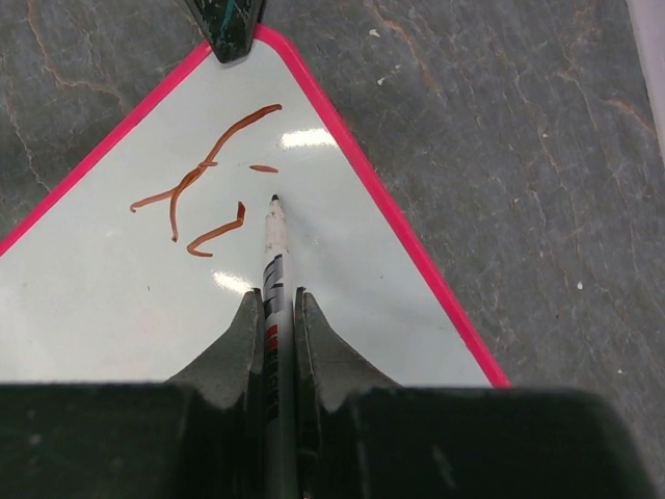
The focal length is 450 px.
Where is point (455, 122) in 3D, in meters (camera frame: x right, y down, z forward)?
(0.118, -0.124, 0.451)

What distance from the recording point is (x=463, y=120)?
1.489 ft

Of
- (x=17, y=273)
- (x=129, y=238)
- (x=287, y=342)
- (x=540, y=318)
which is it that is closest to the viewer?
(x=287, y=342)

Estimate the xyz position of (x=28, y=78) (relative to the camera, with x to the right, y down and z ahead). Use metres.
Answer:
(-0.236, -0.133, 0.326)

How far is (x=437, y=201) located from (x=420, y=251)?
267 mm

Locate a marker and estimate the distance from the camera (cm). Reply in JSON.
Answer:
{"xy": [274, 244], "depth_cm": 15.9}

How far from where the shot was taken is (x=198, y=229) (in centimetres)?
20.0

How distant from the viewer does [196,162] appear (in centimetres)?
19.0

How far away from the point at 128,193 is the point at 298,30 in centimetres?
27.2

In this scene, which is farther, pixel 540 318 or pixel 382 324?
pixel 540 318

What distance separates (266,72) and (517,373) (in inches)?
15.36

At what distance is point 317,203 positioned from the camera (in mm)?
184

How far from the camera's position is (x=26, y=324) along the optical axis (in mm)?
244

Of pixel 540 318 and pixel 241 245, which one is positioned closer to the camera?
pixel 241 245

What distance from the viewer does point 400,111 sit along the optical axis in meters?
0.43

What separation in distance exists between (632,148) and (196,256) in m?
0.51

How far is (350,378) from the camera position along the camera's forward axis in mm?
78

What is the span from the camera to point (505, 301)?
0.45 m
